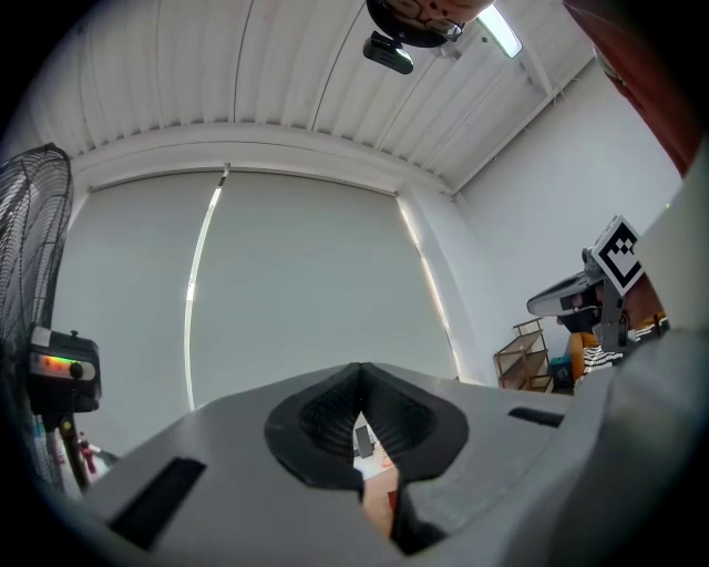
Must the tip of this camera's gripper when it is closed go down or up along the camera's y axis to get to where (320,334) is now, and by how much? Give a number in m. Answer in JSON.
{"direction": "down", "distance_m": 0.242}

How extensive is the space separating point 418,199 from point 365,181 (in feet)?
1.930

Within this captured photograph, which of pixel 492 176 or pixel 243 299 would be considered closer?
pixel 243 299

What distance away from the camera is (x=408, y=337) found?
111.6 cm

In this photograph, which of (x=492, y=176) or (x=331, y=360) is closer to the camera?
(x=331, y=360)

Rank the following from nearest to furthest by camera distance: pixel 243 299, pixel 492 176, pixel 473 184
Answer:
pixel 243 299, pixel 492 176, pixel 473 184

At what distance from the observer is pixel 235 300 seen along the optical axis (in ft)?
2.526

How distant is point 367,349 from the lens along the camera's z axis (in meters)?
0.962

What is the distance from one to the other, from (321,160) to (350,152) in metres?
0.293

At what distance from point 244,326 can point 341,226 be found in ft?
3.184

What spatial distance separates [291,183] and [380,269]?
41.72 inches

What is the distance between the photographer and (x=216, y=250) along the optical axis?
817 millimetres

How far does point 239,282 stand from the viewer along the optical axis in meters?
0.813

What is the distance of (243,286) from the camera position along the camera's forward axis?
816 millimetres

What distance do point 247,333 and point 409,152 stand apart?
7.623 ft

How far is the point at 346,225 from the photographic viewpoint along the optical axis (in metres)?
1.307

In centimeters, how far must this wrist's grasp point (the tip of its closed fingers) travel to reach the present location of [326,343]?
84.1

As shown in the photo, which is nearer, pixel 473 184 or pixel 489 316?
pixel 489 316

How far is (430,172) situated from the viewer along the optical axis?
6.348 feet

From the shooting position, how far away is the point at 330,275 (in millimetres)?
1069

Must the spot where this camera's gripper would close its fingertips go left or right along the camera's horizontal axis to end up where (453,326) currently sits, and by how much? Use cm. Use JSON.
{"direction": "right", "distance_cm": 80.4}

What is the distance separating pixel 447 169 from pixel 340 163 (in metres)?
1.560

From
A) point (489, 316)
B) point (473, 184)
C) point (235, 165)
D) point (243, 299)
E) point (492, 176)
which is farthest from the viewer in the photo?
point (473, 184)

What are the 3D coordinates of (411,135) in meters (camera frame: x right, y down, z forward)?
(0.607, -1.602, 1.437)

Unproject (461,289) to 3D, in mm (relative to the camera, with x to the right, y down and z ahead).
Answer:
(869, 66, 1250)

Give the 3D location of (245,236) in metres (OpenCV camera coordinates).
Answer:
(-0.699, -0.286, 0.927)

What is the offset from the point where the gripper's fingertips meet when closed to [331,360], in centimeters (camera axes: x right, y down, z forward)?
(-14.0, 37.5, 74.4)
